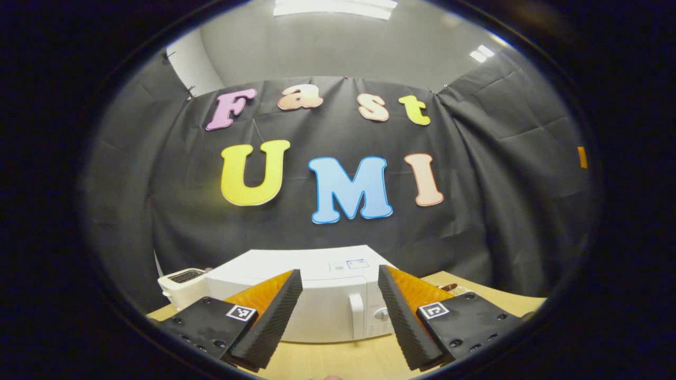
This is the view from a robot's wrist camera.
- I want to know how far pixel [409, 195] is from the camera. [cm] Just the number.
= 76
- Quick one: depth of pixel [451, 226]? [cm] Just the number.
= 72
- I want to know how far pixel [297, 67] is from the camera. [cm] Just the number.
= 164
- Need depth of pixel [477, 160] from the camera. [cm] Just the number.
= 79
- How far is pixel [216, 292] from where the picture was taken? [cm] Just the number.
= 23
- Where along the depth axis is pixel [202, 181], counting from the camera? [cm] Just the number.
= 62
